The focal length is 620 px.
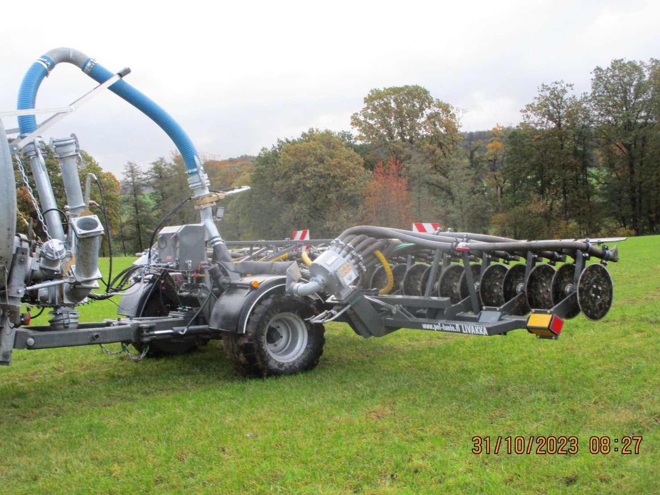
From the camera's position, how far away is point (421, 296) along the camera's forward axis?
682 cm

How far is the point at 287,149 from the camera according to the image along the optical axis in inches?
1836

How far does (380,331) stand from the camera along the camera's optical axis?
667 cm

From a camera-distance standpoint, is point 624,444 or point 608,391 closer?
point 624,444

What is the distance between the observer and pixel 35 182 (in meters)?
5.83

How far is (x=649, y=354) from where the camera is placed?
6.60 meters

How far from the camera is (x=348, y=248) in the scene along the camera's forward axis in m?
6.49

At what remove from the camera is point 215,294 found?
7.00 metres

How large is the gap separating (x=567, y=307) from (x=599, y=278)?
0.38 m

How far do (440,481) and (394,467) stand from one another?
349 mm

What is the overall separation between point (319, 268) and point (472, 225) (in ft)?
147

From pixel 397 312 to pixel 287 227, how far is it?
3777 cm

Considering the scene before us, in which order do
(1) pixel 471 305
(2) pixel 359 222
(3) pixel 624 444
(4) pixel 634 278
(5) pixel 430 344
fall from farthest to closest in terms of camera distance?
(2) pixel 359 222 > (4) pixel 634 278 > (5) pixel 430 344 > (1) pixel 471 305 > (3) pixel 624 444

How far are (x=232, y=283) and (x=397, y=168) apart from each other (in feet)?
144

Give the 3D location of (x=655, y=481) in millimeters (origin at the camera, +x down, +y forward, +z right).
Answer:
(1387, 3656, 1931)

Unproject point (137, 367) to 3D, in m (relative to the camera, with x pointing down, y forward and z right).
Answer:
(1.47, 7.58, -2.36)

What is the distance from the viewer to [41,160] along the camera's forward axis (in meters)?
5.76

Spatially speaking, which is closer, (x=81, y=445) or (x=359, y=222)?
(x=81, y=445)

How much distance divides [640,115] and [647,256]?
39874 mm

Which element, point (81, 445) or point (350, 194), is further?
point (350, 194)

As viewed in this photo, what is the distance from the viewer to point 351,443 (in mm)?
4488

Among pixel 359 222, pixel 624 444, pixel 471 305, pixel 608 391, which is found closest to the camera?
pixel 624 444

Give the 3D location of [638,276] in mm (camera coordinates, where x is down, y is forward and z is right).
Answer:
(629, 13637, 6809)
